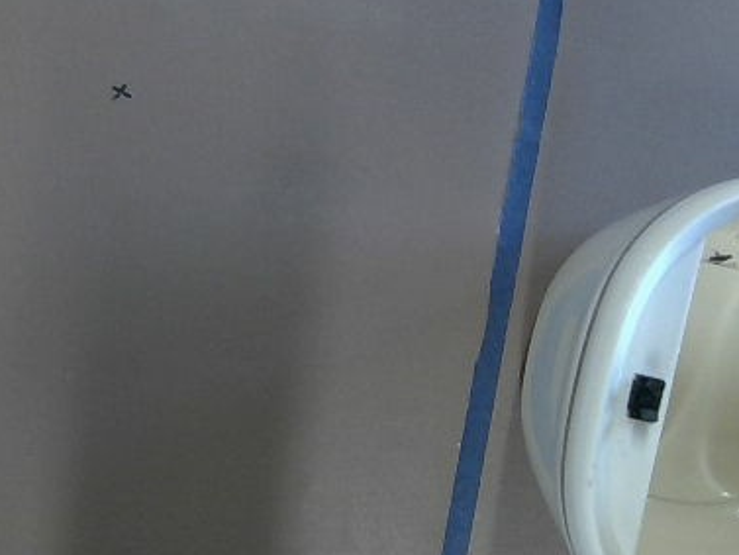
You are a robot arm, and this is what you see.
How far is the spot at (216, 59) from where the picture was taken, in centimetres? 36.6 cm
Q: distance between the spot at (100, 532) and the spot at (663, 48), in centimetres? 30.0 cm
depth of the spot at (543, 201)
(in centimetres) 36.3 cm
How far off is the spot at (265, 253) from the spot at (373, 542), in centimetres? 12.5 cm
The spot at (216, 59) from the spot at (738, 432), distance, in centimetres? 25.5 cm
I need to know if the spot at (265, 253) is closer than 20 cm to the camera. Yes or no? No
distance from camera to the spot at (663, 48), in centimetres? 36.1 cm
